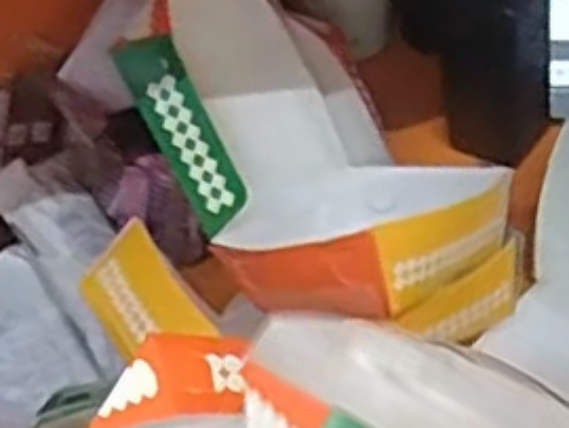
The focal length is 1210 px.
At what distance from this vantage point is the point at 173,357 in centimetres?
48.2

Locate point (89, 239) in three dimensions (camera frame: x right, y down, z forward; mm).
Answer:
(-116, 15, 739)

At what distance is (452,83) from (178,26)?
0.29 metres

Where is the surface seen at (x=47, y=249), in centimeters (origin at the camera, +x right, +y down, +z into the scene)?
(-14.1, 2.1, 74.2)

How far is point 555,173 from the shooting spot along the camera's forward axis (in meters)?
0.69

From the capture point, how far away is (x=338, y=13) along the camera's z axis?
851 millimetres

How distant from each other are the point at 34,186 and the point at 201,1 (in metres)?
0.19

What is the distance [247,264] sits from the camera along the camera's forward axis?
0.61 meters

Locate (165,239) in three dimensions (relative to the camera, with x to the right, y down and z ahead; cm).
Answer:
(-7.1, 1.5, 73.9)

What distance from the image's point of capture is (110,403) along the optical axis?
0.47 m

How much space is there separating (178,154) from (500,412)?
0.27 meters

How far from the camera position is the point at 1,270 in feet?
2.46

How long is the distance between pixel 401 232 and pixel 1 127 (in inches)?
15.94

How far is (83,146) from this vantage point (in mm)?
774

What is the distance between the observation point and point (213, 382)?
0.48m

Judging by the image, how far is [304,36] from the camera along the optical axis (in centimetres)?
67.2
